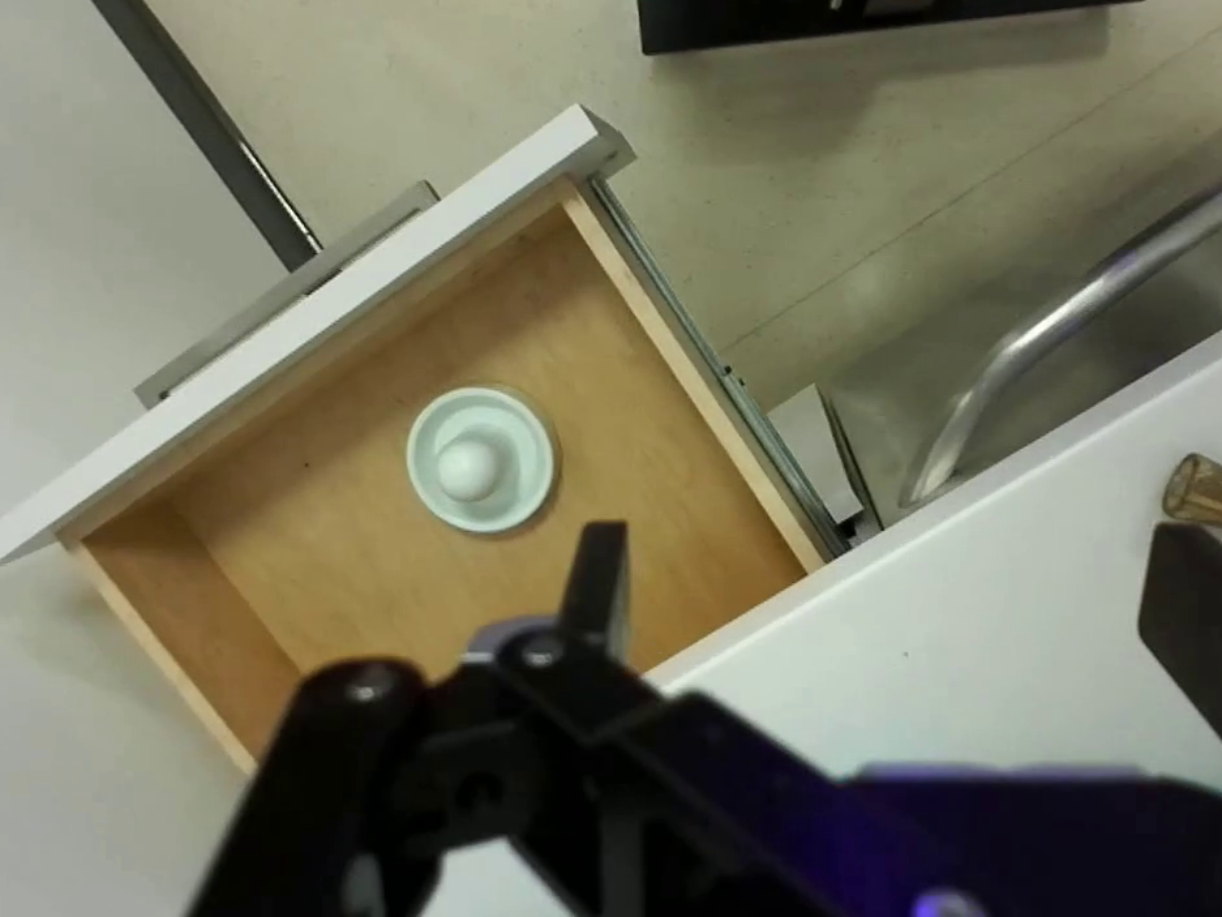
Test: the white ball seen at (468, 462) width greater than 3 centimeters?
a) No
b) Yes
b) Yes
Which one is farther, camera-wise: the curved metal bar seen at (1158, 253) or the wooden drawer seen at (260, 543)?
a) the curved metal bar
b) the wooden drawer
b) the wooden drawer
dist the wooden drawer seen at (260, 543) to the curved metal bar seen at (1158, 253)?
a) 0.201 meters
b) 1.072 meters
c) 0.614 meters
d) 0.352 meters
c) 0.614 meters
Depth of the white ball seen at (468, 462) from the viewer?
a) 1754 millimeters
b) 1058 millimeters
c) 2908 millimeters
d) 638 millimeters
d) 638 millimeters
